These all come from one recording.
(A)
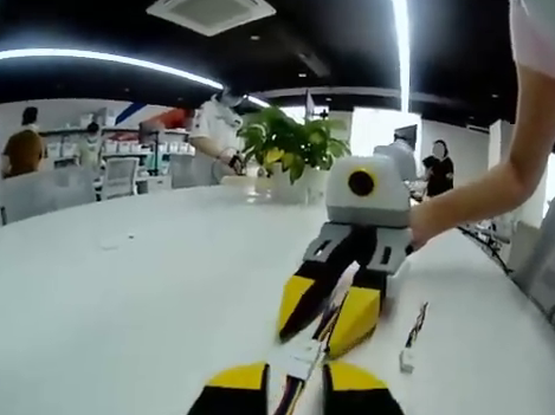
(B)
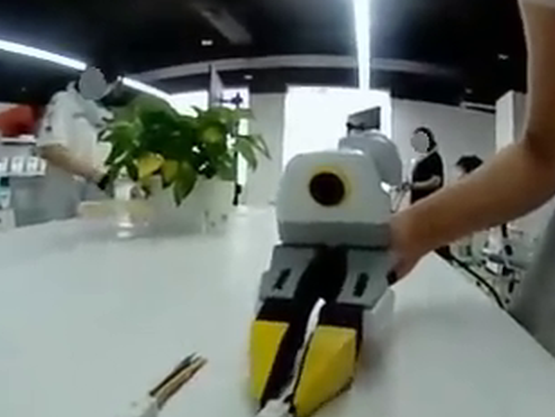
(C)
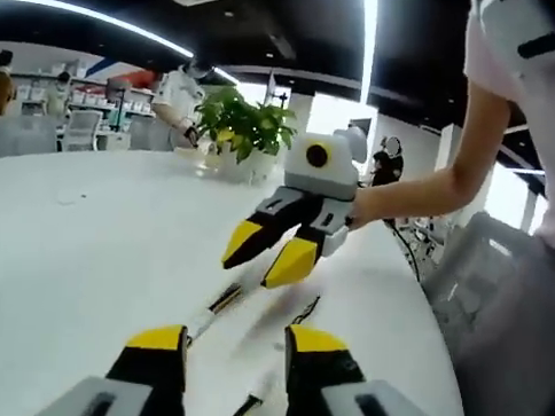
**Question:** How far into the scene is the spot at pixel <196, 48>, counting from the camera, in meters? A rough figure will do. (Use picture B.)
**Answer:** 5.0 metres

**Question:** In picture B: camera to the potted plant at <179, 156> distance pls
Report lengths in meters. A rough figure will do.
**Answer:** 0.8 metres

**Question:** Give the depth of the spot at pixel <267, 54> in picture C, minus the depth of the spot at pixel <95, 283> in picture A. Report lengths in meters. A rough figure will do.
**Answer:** 4.1 metres

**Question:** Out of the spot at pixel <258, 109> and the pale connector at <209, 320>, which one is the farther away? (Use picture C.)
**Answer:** the spot at pixel <258, 109>

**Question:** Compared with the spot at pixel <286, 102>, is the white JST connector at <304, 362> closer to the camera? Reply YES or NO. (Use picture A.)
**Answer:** YES

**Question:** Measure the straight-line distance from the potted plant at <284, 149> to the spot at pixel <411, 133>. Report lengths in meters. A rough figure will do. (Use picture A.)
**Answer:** 2.6 metres

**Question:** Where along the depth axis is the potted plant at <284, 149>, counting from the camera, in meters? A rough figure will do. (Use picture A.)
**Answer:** 0.8 metres

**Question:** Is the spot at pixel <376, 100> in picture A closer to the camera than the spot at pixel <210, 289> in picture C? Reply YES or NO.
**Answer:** NO

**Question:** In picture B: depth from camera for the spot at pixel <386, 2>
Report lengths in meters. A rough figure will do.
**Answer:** 3.5 metres

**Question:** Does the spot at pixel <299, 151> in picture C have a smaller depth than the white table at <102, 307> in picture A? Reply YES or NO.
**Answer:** NO

